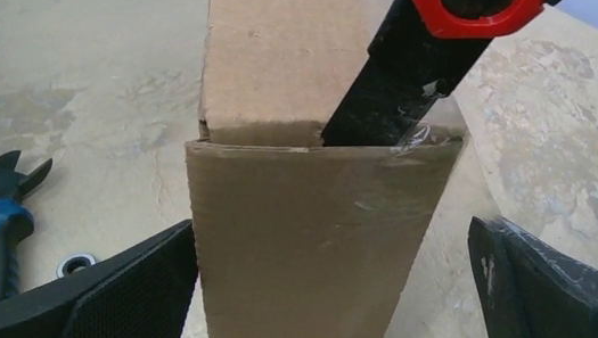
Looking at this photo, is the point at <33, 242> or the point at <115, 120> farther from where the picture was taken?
point at <115, 120>
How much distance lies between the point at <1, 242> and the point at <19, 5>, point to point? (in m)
0.272
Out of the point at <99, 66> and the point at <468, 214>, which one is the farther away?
point at <99, 66>
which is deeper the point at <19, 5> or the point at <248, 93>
point at <19, 5>
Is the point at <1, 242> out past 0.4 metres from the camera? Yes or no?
No
